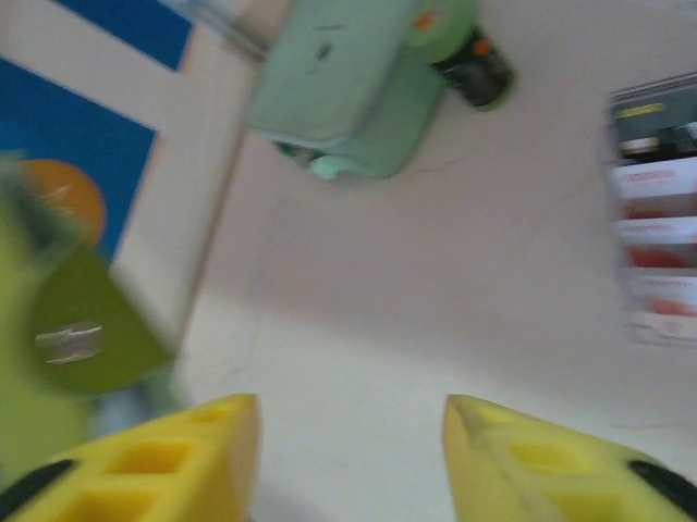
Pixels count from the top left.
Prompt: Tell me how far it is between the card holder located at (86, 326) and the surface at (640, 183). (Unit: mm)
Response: 253 mm or so.

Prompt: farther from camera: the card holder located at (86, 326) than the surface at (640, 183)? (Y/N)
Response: N

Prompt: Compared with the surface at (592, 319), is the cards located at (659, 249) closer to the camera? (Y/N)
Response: Y

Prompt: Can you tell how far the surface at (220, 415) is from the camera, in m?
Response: 0.080 m or so.

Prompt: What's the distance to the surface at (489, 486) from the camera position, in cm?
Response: Maybe 6.7 cm.

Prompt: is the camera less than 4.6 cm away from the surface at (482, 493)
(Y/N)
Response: N

